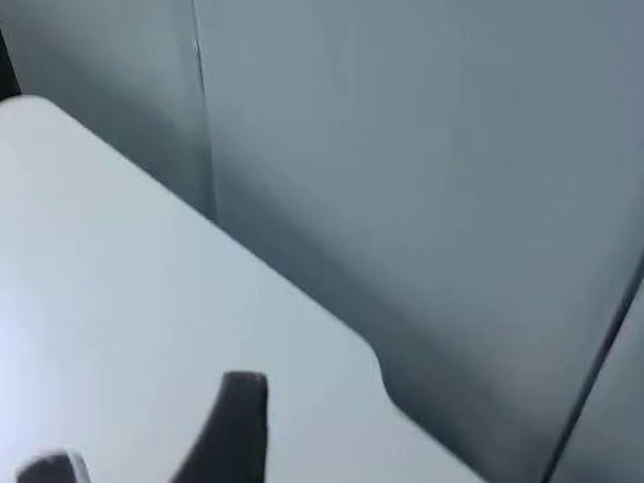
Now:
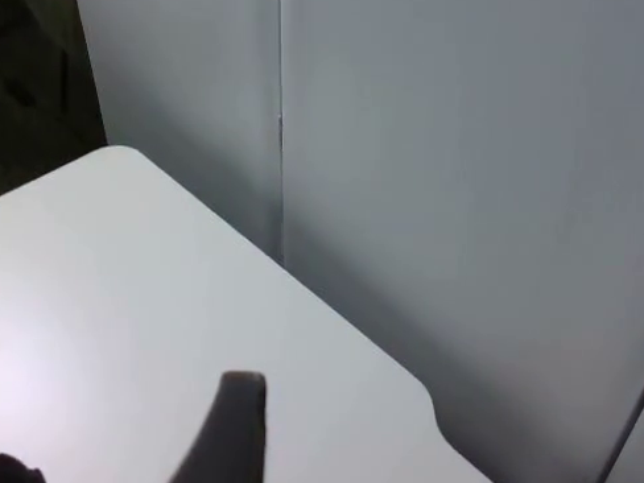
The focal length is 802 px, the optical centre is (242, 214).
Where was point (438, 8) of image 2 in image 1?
out of view
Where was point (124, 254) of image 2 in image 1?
[33, 215]
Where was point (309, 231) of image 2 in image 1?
[239, 180]
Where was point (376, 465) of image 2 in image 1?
[319, 436]
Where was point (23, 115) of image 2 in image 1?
out of view
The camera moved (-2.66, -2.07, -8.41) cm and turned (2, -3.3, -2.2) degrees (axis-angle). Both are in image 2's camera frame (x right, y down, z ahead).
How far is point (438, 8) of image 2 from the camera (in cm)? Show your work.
In image 1: out of view, so can't triangulate
Depth: about 49.0 cm
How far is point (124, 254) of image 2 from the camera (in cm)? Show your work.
In image 1: (33, 215)
Lens distortion: small
With the camera's turn undone = (33, 215) rotated by (-2, 3.3, 2.2) degrees = (81, 236)
Shift in x = 81 - 124 = -43 px
Pixels from centre = 81 - 242 = -161 px
Depth = (focal length * move right - pixels from centre * move ahead) / shift = (802 * (-2.66) - (-161) * (-8.41)) / (-43) = (-2133.32 - 1354.01) / (-43) = -3487.33 / (-43) = 81.1 cm
